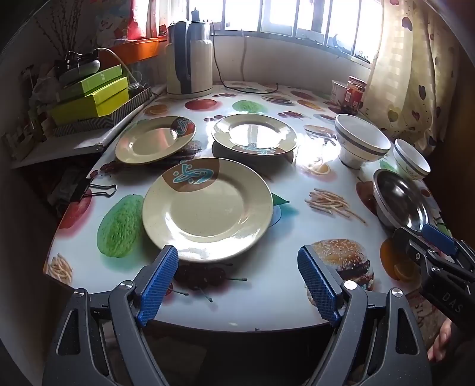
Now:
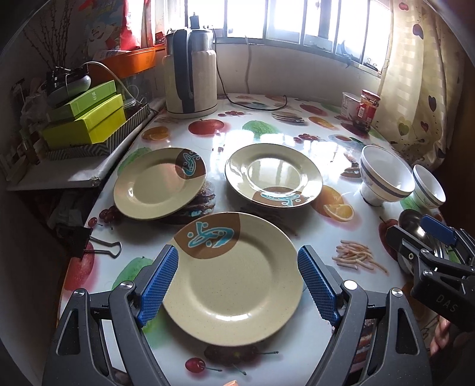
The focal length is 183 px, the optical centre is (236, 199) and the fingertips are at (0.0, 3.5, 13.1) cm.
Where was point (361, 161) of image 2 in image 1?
[335, 125]
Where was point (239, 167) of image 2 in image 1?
[224, 128]
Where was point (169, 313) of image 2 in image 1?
[148, 233]
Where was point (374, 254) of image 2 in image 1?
[351, 205]
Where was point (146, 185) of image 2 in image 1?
[144, 142]
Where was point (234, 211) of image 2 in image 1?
[215, 157]
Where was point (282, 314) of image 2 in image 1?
[251, 236]
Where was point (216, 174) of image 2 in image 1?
[205, 136]
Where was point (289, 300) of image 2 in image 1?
[258, 225]
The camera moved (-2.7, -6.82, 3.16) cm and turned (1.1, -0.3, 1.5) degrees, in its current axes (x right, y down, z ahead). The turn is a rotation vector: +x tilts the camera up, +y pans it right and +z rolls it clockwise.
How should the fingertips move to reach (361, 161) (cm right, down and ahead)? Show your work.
In image 1: (335, 125)
Lens distortion: too large to triangulate
Depth by eye ≈ 23.2 cm
Right of the camera ≈ 19.5 cm
Down from the camera ≈ -6.0 cm
From the fingertips = (right, down, depth) - fingertips = (19.5, -6.0, 23.2) - (0.0, 3.5, 13.1) = (19.5, -9.5, 10.1) cm
If I closed now, would that point be between the fingertips? no
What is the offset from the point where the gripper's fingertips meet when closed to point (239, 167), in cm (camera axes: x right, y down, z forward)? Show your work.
In image 1: (224, 128)
Lens distortion: too large to triangulate
Depth by eye ≈ 27.4 cm
Right of the camera = (x - centre x) × depth / focal length = (239 - 236) × 27.4 / 183 = 0.4 cm
Down from the camera = (y - centre y) × depth / focal length = (167 - 199) × 27.4 / 183 = -4.8 cm
From the fingertips = (right, down, depth) - fingertips = (0.4, -4.8, 27.4) - (0.0, 3.5, 13.1) = (0.4, -8.3, 14.3) cm
If I closed now, would that point be between the fingertips? no
